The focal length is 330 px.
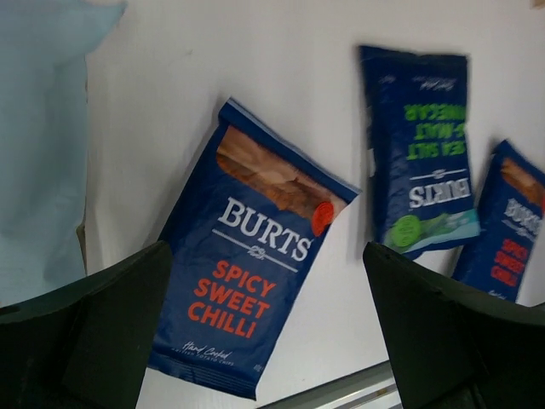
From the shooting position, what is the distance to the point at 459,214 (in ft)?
1.045

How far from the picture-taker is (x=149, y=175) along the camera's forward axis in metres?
0.230

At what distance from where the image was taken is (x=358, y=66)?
0.288m

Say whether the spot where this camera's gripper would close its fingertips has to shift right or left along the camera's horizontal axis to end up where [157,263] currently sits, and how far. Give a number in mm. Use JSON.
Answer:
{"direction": "left", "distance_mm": 44}

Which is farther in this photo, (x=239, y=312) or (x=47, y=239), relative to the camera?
(x=239, y=312)

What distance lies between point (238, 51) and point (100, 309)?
0.211 metres

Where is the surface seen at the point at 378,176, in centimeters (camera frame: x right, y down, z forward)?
(9.2, -2.7, 29.0)

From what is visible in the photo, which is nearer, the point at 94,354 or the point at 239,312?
the point at 94,354

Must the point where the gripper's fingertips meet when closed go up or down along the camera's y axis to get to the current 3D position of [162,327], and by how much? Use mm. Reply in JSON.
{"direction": "down", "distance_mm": 62}

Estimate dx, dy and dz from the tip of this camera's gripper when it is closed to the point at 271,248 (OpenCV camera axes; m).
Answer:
(0.000, 0.012, 0.103)

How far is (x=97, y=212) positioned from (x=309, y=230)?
6.04 inches

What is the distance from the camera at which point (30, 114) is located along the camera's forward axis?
0.456 ft

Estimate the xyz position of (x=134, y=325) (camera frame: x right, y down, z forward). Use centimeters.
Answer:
(-4.6, 3.9, 10.9)

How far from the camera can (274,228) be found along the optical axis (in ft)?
0.822

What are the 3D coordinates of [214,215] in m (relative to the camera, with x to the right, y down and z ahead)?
(-0.042, 0.005, 0.232)

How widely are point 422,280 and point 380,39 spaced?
0.264 meters

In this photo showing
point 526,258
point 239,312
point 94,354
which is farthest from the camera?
point 526,258

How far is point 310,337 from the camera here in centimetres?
31.1

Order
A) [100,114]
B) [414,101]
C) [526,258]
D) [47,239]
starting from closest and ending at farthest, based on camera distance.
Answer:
1. [47,239]
2. [100,114]
3. [414,101]
4. [526,258]

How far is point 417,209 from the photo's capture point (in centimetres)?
29.5

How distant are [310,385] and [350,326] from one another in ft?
0.225

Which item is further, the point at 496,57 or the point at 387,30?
the point at 496,57

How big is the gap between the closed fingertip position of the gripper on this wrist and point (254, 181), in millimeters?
101

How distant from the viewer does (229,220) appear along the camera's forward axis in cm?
23.6

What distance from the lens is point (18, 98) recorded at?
0.136 m

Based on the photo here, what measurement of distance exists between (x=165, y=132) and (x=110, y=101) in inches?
1.52

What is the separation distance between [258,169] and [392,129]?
12.3 centimetres
